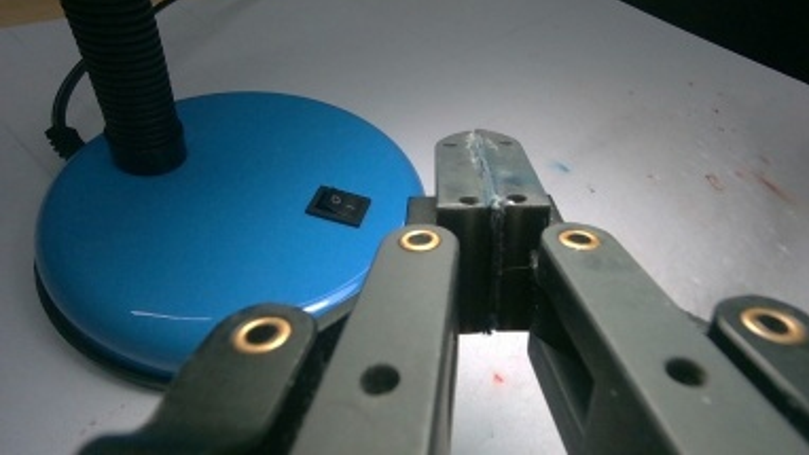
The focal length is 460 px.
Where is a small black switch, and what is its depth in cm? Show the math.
Position in the image: (337, 206)
Edge pixels: (313, 199), (364, 212)
Size in pixels = √((364 − 313)² + (212 − 199)²) = 53 px
Physical size ≈ 2.0 cm
Distance = focal length × physical size / size in pixels = 460 × 2.0 / 53 = 17.4 cm
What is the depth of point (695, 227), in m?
0.256
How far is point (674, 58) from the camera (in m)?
0.423
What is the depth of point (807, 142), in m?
0.359
